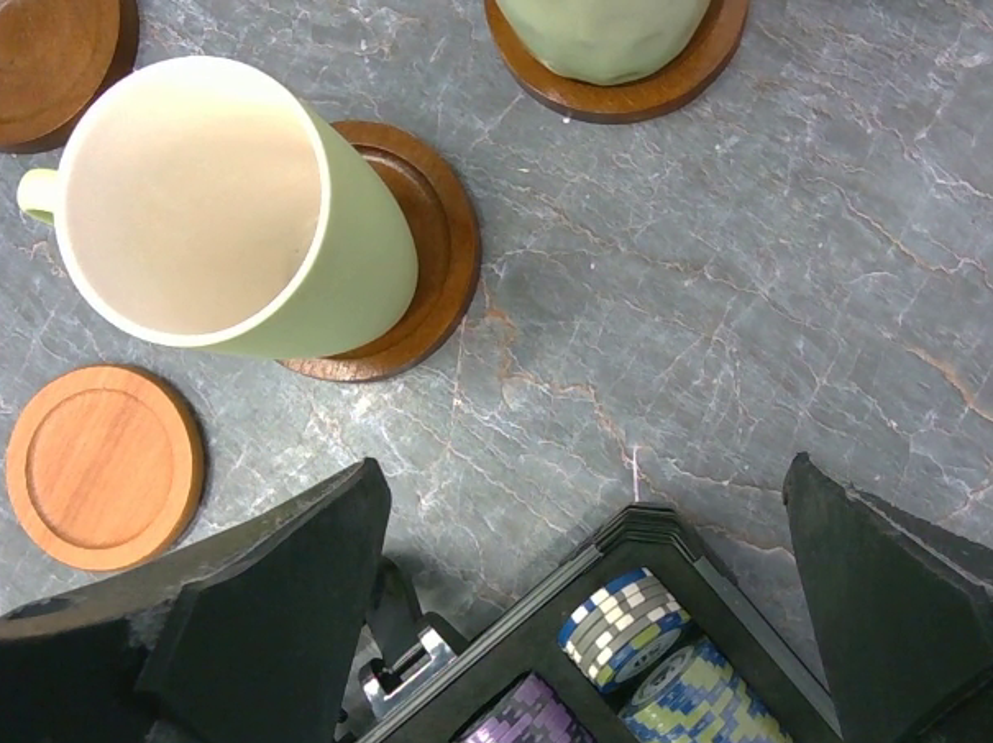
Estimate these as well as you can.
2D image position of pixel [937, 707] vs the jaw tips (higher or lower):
Lower.
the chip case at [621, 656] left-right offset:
1 cm to the right.
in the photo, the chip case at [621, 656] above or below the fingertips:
Below.
